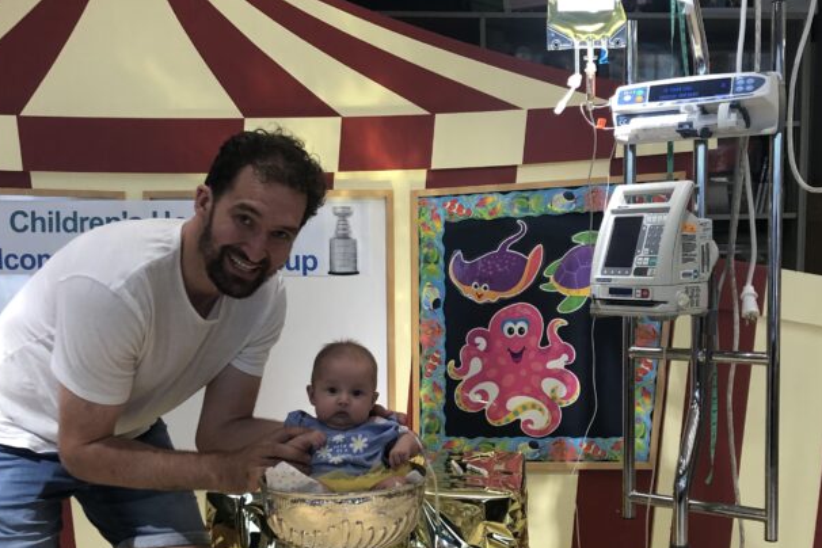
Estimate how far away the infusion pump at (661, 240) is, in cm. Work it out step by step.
Edges: (655, 181), (655, 318)
Real size ≈ 25.2 cm
Apparent size = 318 - 181 = 137 px
Focal length ≈ 1020 px
Distance from the camera = focal length × real size / apparent size = 1020 × 25.2 / 137 = 187.6 cm
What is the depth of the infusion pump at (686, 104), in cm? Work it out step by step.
Edges: (611, 114), (783, 101)
Real size ≈ 31.1 cm
Apparent size = √((783 - 611)² + (114 - 101)²) = 172 px
Distance from the camera = focal length × real size / apparent size = 1020 × 31.1 / 172 = 184.4 cm
